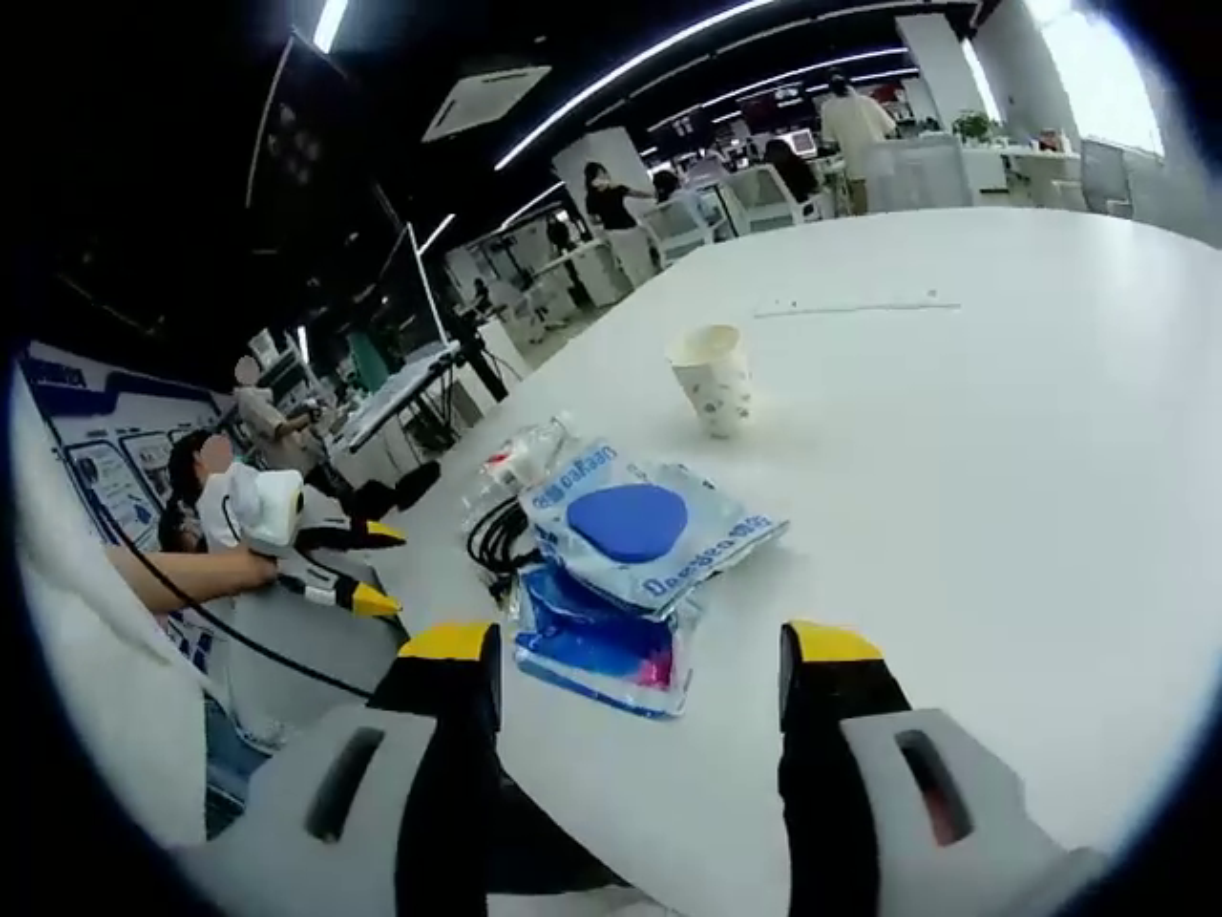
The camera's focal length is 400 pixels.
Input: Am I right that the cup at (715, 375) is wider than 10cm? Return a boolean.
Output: false
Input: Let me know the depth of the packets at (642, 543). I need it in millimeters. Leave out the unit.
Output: 244
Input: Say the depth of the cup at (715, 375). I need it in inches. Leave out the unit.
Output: 12.0
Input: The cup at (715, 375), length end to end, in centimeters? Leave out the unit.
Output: 10.2
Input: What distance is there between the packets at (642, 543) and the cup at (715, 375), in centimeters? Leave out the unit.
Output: 14.3
